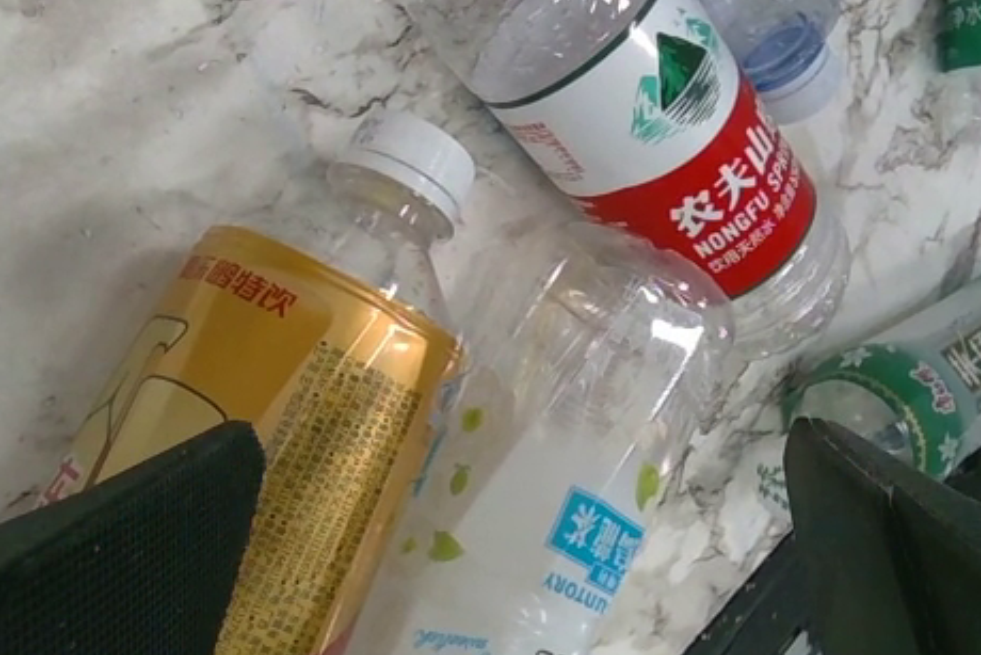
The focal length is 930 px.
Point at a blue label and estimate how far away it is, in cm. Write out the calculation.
Location: (598, 536)
Edge pixels: (580, 567), (611, 506)
Size in pixels = √((611 − 580)² + (567 − 506)²) = 68 px
Real size ≈ 1.7 cm
Distance from the camera = focal length × real size / size in pixels = 930 × 1.7 / 68 = 23.2 cm
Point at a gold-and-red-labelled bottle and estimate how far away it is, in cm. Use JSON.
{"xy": [295, 342], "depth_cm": 17.7}
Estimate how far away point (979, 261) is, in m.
0.499
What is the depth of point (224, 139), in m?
0.224
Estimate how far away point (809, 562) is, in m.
0.140
